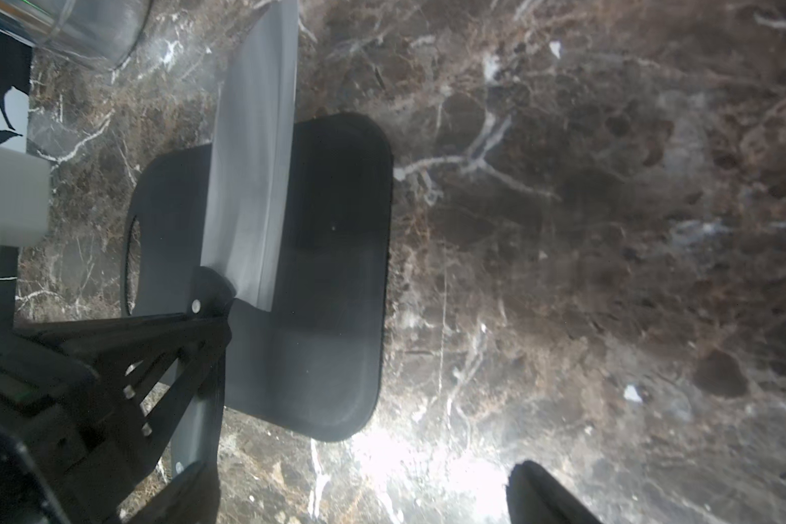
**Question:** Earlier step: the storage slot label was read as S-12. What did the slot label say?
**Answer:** The storage slot label said S-12.

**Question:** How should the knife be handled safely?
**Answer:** Grip it firmly by the handle and keep the blade pointed away from people.

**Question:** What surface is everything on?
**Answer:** A brown marble-patterned countertop

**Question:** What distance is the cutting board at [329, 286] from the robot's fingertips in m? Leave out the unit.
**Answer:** 0.133

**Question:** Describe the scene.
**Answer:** A dark gripper is at a knife with a broad grey blade, over a black cutting board. The board lies on a brown, marble-patterned surface with pale veins. Part of a clear container shows at the top left, and a bright light reflects off the surface.

